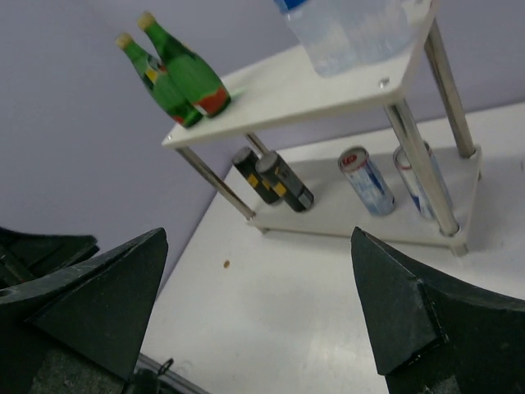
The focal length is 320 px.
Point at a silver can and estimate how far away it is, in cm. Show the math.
Position in the image: (363, 176)
Edge pixels: (354, 189), (380, 174)
Size in pixels = √((380 - 354)² + (189 - 174)²) = 30 px
True size ≈ 4.9 cm
Depth = focal length · true size / size in pixels = 320 · 4.9 / 30 = 52.3 cm
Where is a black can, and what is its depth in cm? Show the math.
Position in the image: (272, 167)
Edge pixels: (262, 157), (308, 208)
Size in pixels = √((308 - 262)² + (208 - 157)²) = 69 px
True size ≈ 14.8 cm
Depth = focal length · true size / size in pixels = 320 · 14.8 / 69 = 68.6 cm
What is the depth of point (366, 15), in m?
0.325
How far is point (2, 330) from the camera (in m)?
0.062
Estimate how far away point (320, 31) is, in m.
0.365
